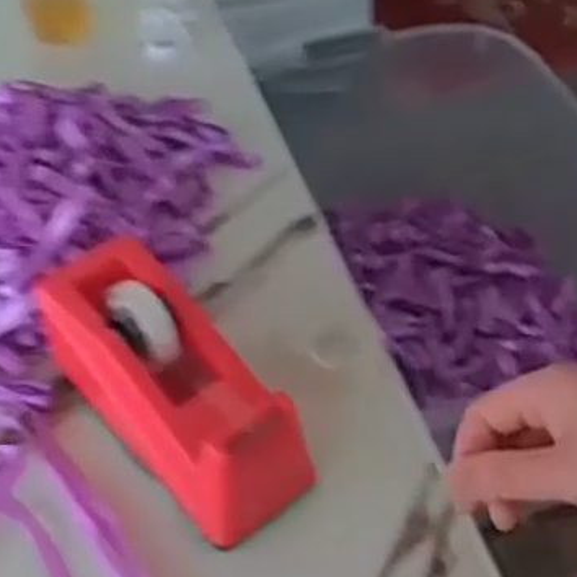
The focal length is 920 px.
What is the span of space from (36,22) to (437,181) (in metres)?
0.523

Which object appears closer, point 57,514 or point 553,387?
point 553,387

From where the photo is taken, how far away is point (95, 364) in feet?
1.466

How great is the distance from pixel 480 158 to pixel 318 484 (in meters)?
0.653

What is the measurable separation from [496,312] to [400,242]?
0.513 ft

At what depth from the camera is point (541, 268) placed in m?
0.959

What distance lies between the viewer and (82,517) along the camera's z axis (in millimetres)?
434

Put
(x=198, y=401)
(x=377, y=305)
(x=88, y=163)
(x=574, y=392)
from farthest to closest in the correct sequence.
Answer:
(x=377, y=305)
(x=88, y=163)
(x=198, y=401)
(x=574, y=392)

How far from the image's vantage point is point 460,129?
1.041m

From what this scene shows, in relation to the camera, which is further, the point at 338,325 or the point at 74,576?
the point at 338,325

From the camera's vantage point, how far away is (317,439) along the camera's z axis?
0.469 meters

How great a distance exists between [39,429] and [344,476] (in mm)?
156

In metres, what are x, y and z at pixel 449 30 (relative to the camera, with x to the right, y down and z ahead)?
(0.177, -0.285, 1.021)

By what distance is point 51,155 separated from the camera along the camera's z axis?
0.579 m

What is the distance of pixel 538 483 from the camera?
35.9 centimetres

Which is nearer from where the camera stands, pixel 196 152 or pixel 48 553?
pixel 48 553

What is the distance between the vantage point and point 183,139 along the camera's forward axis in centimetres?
62.8

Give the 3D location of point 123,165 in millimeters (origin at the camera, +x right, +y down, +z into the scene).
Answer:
(-105, -78, 585)

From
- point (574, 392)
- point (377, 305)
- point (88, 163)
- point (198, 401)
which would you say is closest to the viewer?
point (574, 392)

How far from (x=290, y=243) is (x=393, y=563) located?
8.46 inches

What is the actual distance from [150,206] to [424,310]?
16.15 inches

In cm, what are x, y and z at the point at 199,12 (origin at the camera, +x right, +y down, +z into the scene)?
(-7.0, -21.8, 72.5)

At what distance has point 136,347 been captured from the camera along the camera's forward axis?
427 mm
